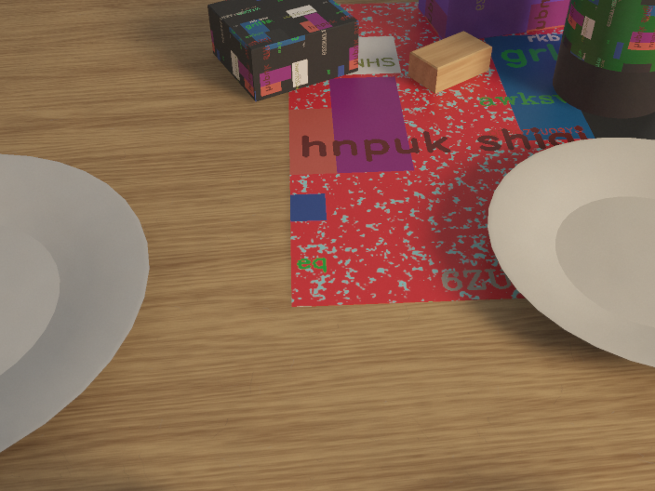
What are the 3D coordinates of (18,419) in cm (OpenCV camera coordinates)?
(-15.4, 8.7, 38.1)

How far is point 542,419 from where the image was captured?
0.398 metres

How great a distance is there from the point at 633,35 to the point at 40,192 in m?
0.426

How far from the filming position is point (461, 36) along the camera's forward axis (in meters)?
0.639

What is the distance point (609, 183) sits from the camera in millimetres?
523

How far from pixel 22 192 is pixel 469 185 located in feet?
1.000

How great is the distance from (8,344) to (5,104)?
10.37 inches

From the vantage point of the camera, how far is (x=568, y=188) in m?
0.517

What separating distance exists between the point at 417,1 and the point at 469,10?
0.092m

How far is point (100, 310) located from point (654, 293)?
32.2 centimetres

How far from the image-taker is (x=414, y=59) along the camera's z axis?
24.49 inches

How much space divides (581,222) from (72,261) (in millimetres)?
324

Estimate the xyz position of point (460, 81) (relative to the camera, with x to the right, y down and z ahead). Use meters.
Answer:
(0.108, -0.134, 0.628)

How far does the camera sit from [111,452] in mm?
386

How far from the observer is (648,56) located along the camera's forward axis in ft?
1.823

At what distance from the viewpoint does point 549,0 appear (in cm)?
67.4

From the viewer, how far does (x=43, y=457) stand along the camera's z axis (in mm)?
384

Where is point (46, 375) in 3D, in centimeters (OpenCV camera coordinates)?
(-14.9, 6.9, 40.6)
